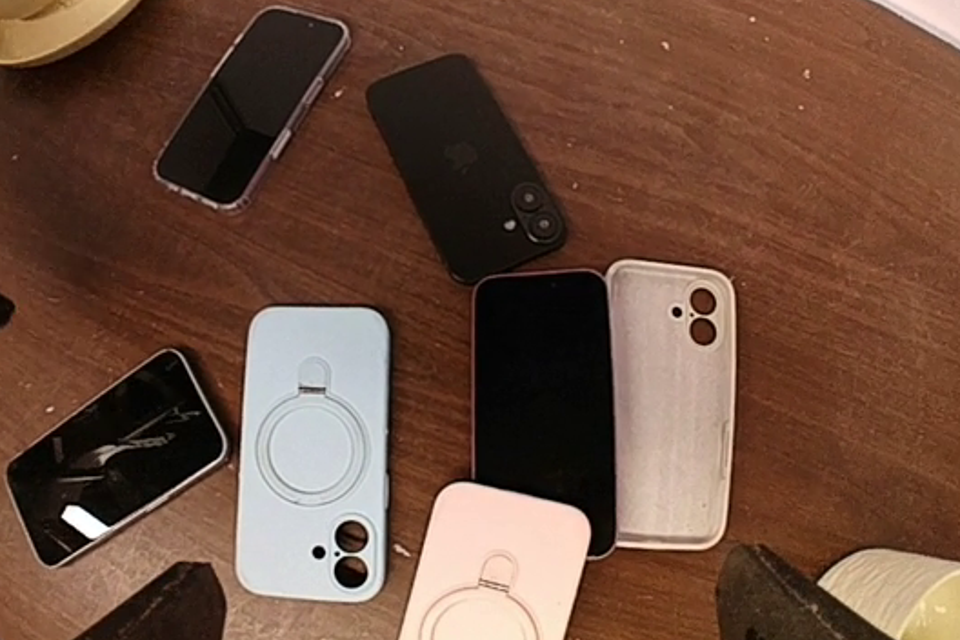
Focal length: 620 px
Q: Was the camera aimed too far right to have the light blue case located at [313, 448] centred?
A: yes
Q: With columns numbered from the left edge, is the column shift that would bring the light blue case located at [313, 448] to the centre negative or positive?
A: positive
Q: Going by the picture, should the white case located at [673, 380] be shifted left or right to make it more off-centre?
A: right
